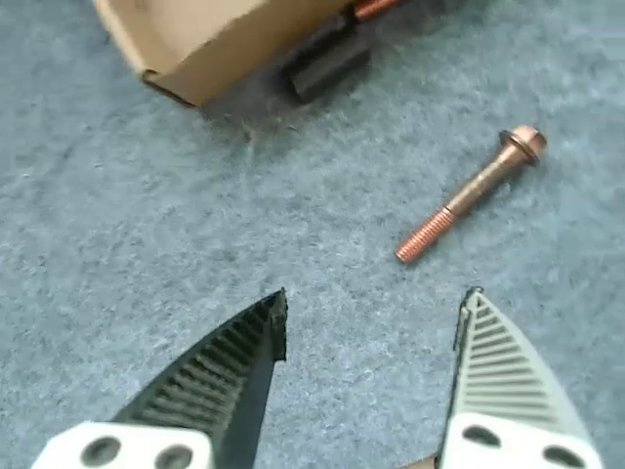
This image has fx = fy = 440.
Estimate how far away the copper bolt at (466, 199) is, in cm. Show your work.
Physical span ≈ 7.4 cm
Edge pixels: (404, 262), (536, 130)
Span in the image = √((536 − 404)² + (262 − 130)²) = 187 px
Depth = focal length × physical span / span in the image = 440 × 7.4 / 187 = 17.4 cm
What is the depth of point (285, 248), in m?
0.205
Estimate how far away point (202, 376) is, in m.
0.094
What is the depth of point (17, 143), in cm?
22.1
